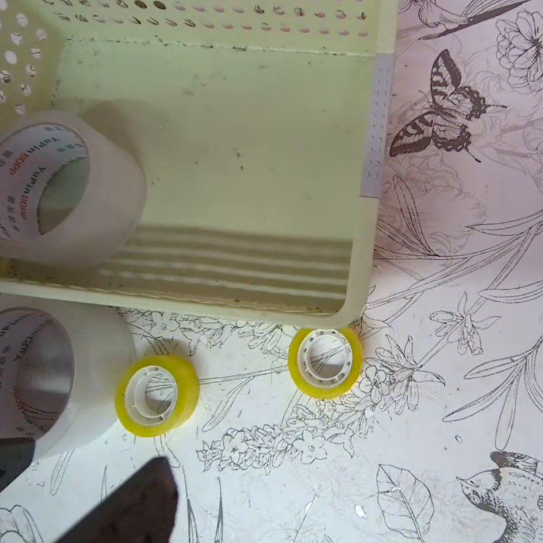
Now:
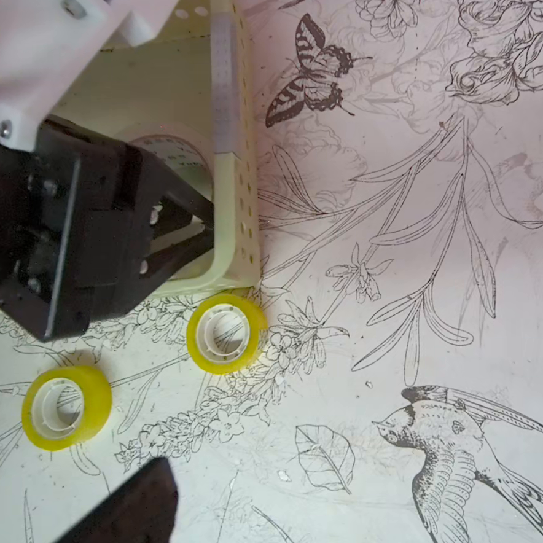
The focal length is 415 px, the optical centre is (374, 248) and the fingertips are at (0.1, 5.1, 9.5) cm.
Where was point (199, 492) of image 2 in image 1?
[274, 508]
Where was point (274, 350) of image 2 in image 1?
[367, 382]
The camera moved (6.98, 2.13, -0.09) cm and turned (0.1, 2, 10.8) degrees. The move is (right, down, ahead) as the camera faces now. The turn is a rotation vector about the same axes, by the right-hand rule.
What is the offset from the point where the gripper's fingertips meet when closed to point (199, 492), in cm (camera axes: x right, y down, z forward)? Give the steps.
Same point in image 1: (274, 508)
Lens distortion: small
With the camera's turn undone = (274, 508) rotated by (-0.1, -2, -10.8) degrees = (310, 526)
Disparity in x = 310 − 199 = 111 px
Pixels from centre = 310 − 374 = -64 px
Depth = (focal length × move right − pixels from centre × move ahead) ÷ disparity = (415 × 6.98 − (-64) × (-0.09)) ÷ 111 = (2896.7 − 5.76) ÷ 111 = 2890.94 ÷ 111 = 26.0 cm
Right of the camera ≈ -11.0 cm
Down from the camera ≈ 14.3 cm
Offset = (right, down, depth) − fingertips = (-11.0, 14.3, 26.0) − (0.1, 5.1, 9.5) = (-11.1, 9.2, 16.5) cm
Between the fingers? no
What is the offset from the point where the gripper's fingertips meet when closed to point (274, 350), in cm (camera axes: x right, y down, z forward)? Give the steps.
Same point in image 1: (367, 382)
Lens distortion: small
With the camera's turn undone = (367, 382) rotated by (-0.1, -2, -10.8) degrees = (378, 383)
Disparity in x = 378 − 274 = 104 px
Pixels from centre = 378 − 374 = 4 px
Depth = (focal length × move right − pixels from centre × move ahead) ÷ disparity = (415 × 6.98 − 4 × (-0.09)) ÷ 104 = (2896.7 − (-0.36)) ÷ 104 = 2897.06 ÷ 104 = 27.9 cm
Right of the camera ≈ -6.7 cm
Down from the camera ≈ 6.4 cm
Offset = (right, down, depth) − fingertips = (-6.7, 6.4, 27.9) − (0.1, 5.1, 9.5) = (-6.8, 1.3, 18.4) cm
Between the fingers? no
